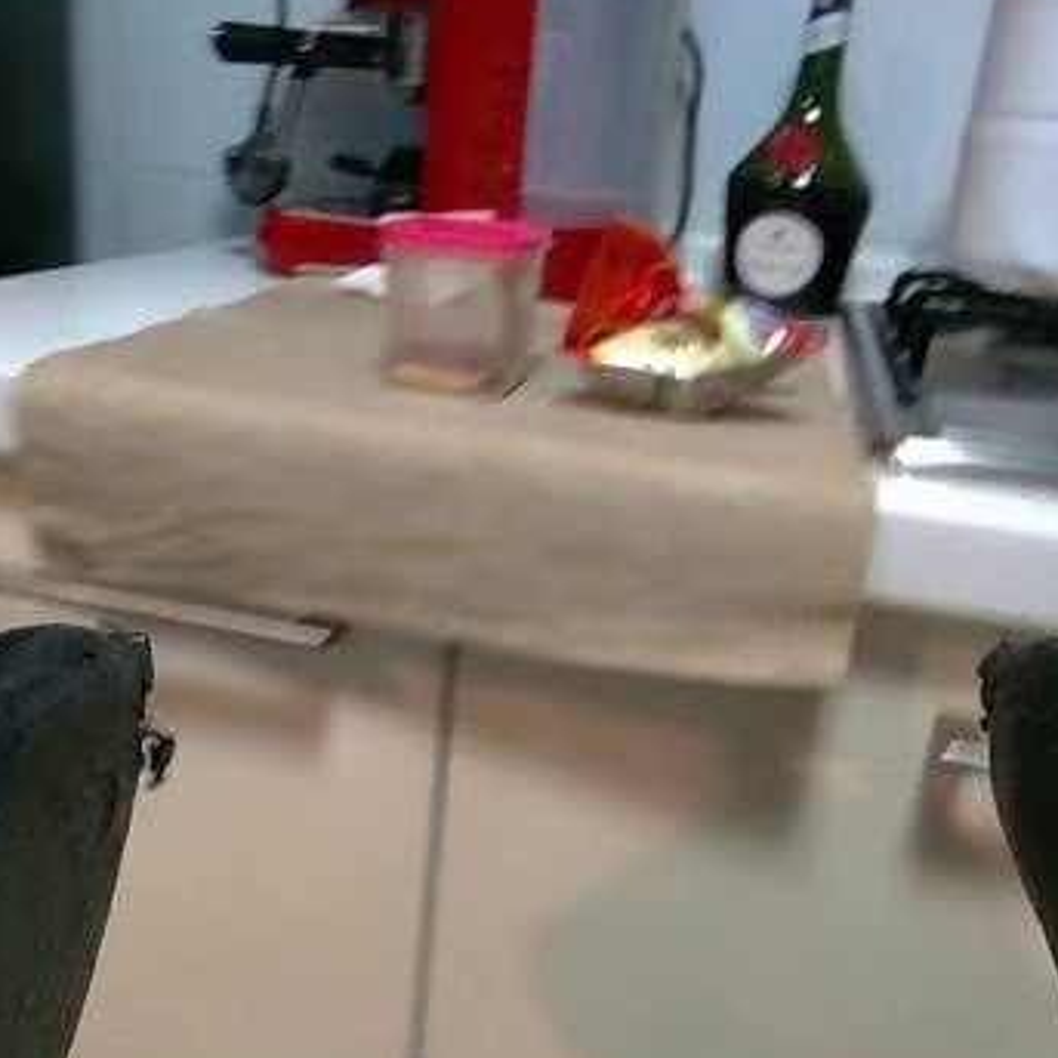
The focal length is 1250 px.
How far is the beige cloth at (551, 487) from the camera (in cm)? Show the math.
True size ≈ 32.6 cm
Edges: (18, 411), (867, 533)
Size in the image = √((867 − 18)² + (533 − 411)²) = 858 px
Distance from the camera = focal length × true size ÷ size in the image = 1250 × 32.6 ÷ 858 = 47.5 cm
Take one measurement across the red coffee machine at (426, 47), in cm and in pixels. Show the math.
True size ≈ 31.3 cm
Edges: (217, 32), (682, 66)
Size in the image = √((682 − 217)² + (66 − 32)²) = 466 px
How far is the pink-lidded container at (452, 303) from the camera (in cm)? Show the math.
True size ≈ 5.9 cm
Edges: (390, 298), (532, 310)
Size in the image = √((532 − 390)² + (310 − 298)²) = 143 px
Distance from the camera = focal length × true size ÷ size in the image = 1250 × 5.9 ÷ 143 = 51.6 cm
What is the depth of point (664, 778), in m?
0.490
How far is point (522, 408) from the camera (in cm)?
49.4
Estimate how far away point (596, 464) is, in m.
0.443
